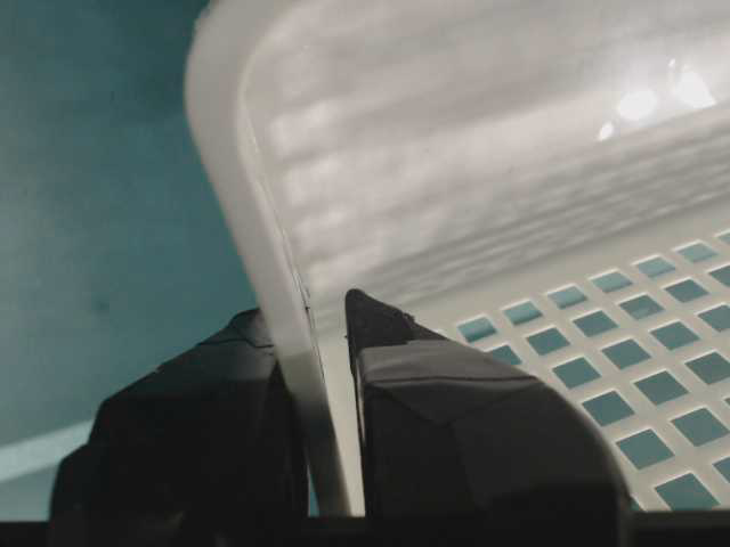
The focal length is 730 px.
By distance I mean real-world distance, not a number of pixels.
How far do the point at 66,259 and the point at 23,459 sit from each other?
0.075 meters

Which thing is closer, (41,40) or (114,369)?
(41,40)

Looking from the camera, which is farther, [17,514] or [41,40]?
[17,514]

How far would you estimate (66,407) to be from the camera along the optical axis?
241mm

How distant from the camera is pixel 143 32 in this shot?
7.93 inches

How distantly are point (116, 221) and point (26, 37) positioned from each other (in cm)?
5.8

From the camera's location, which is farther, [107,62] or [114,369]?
[114,369]

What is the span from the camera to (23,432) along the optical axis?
239 millimetres

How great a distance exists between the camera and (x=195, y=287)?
239mm

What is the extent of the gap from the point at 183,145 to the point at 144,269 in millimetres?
42

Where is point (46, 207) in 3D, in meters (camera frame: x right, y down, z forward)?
(-0.090, -0.018, 0.212)

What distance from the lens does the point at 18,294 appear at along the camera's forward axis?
0.220 m

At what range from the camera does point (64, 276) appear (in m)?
0.223

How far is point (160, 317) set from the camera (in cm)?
23.9

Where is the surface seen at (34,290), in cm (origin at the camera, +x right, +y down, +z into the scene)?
(-9.7, 0.6, 22.1)

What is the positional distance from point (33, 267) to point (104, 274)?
0.020m

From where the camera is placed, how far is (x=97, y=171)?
0.699 feet
